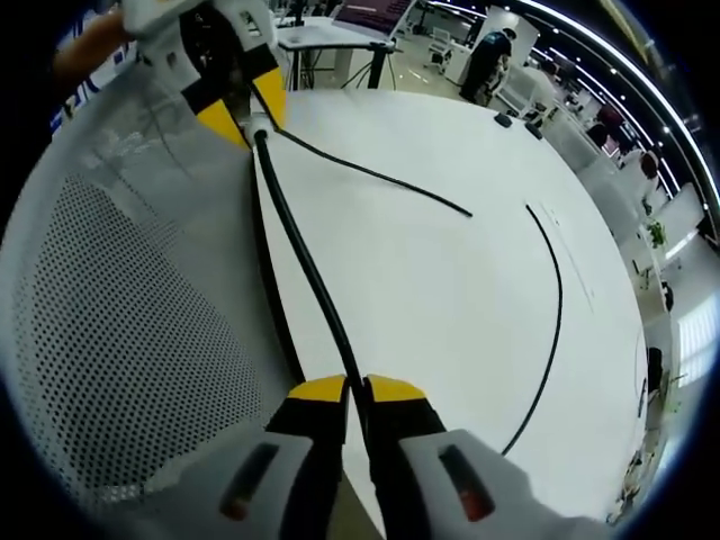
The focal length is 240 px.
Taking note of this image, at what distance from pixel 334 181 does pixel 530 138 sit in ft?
2.725

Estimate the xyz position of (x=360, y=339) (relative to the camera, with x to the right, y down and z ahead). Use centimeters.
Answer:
(0.0, 6.6, 23.1)

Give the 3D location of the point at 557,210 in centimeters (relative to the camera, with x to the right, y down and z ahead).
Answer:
(49.3, -15.6, 42.8)

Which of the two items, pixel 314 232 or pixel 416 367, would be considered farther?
pixel 314 232

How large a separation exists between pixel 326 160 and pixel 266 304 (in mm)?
228

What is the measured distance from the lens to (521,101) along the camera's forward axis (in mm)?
1543

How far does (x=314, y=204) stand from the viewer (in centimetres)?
28.9

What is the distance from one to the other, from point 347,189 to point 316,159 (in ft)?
0.254

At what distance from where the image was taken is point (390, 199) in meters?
0.315

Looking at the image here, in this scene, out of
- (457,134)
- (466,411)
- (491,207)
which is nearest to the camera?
(466,411)

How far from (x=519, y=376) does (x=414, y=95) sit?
694 millimetres

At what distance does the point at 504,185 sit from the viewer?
1.320 feet

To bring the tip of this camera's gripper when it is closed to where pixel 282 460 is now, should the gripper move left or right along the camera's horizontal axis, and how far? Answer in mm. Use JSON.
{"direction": "left", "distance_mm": 23}

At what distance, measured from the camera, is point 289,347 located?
22.6 centimetres

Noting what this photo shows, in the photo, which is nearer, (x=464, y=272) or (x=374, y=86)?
(x=464, y=272)

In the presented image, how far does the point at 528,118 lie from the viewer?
1.641m

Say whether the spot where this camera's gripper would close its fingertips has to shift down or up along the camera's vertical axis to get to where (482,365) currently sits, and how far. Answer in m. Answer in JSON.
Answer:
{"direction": "down", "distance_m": 0.046}

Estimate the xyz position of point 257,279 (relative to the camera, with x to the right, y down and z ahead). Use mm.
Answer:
(-115, 7, 248)

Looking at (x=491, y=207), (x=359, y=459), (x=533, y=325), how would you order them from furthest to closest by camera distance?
(x=491, y=207) → (x=533, y=325) → (x=359, y=459)

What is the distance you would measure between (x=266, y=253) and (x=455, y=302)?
0.755 feet

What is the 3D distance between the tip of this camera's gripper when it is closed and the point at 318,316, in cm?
11.8

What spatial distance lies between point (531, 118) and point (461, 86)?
141.6 cm

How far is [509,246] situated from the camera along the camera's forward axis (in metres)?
0.327

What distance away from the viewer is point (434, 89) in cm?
238.2

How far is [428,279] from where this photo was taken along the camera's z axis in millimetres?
273

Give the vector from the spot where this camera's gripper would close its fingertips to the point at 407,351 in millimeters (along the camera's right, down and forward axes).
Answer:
(45, 19, 108)

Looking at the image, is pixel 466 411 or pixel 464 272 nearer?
pixel 466 411
